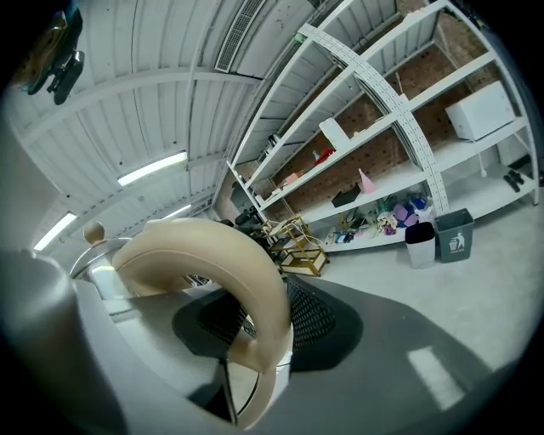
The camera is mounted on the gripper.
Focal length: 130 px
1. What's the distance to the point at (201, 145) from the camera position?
I'd estimate 2.3 m.
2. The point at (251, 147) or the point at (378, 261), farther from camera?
That's the point at (251, 147).
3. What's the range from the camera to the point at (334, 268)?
1.3 m.
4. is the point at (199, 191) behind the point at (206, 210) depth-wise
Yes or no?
no
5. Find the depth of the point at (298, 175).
It's roughly 1.3 m from the lens.
